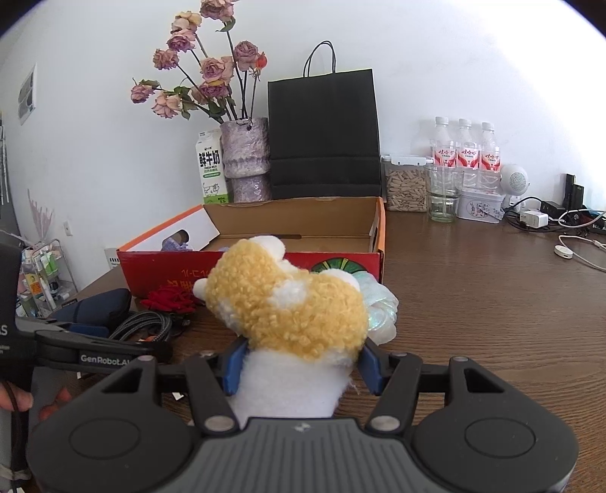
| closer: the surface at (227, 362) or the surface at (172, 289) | the surface at (227, 362) |
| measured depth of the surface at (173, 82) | 69.8 cm |
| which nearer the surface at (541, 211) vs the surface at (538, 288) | the surface at (538, 288) |
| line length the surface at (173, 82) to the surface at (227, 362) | 98.2 cm |
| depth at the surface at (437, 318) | 26.1 cm |
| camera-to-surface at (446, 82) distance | 51.5 cm |
